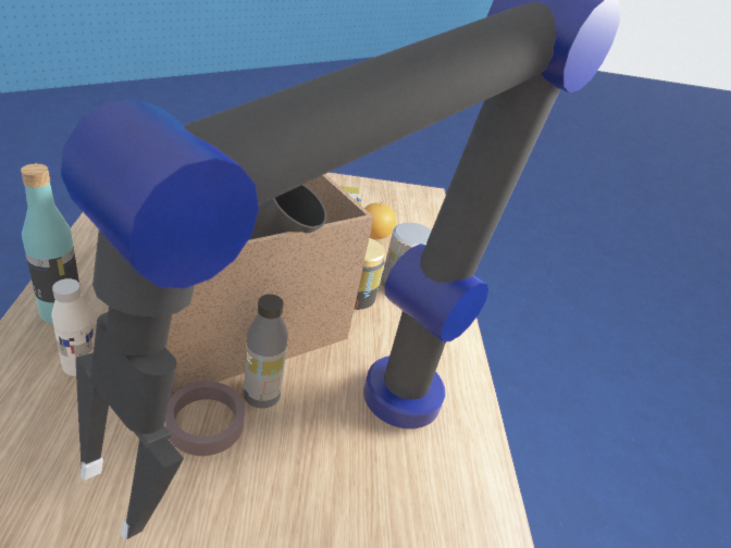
Which one is more in the foreground, pixel column 93, row 427 or the bottle @ column 46, row 239?
pixel column 93, row 427
For this image, determine the depth of pixel column 342, row 97.
~37.8 cm
Now find how far the bottle @ column 46, row 239 is from pixel column 376, row 228.
~56.7 cm
From pixel column 93, row 427, how far is pixel column 331, row 296?
~39.9 cm
